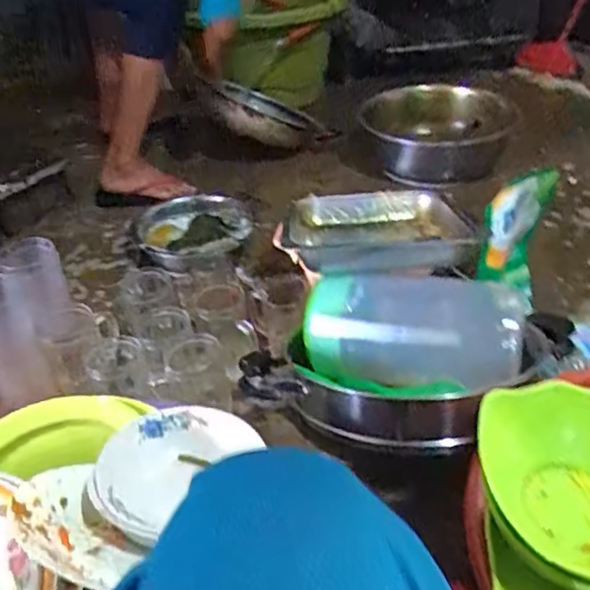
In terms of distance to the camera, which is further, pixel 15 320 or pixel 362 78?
pixel 362 78

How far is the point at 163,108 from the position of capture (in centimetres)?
151.6

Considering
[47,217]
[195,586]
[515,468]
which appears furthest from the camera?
[47,217]

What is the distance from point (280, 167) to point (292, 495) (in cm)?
131.1

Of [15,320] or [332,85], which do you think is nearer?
[15,320]

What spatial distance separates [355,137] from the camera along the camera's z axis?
147.6 centimetres

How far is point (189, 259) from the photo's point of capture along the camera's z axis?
3.624ft

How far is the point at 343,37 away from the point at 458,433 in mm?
1364

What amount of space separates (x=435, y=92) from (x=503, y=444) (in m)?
1.11

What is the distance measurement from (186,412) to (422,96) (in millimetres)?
1070

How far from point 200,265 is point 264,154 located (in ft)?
1.66

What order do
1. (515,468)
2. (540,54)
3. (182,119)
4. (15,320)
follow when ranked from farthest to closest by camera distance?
(540,54) → (182,119) → (15,320) → (515,468)

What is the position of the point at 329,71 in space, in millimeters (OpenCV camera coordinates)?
(102, -665, 1842)

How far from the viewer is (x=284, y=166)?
5.064ft

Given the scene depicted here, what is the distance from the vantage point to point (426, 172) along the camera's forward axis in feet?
4.46

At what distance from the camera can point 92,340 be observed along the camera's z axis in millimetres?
833

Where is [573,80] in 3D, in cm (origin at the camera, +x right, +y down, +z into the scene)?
(81.5, -62.8, 180.6)

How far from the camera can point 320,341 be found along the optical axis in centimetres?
79.3

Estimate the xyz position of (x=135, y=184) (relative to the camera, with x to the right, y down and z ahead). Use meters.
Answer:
(-0.347, -0.241, 1.348)

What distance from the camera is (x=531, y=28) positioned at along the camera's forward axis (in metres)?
1.76

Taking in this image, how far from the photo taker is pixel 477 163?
1.37 m

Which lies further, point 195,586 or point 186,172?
point 186,172

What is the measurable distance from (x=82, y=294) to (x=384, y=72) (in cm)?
122.3
